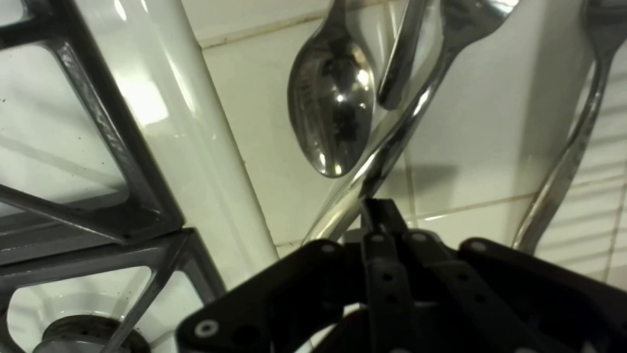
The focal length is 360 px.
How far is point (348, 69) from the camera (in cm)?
13.9
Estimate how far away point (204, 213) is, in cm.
20.0
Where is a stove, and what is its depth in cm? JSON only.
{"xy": [111, 67], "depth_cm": 16.2}
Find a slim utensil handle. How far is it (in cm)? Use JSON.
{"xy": [556, 185], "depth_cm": 18.2}
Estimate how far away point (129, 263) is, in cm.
21.3
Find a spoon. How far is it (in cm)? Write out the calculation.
Position in the image: (329, 85)
Edges: (287, 88), (373, 88)
Span in the image = 373 - 287 = 86 px
True span ≈ 3.5 cm
Depth = focal length × true span / span in the image = 360 × 3.5 / 86 = 14.7 cm
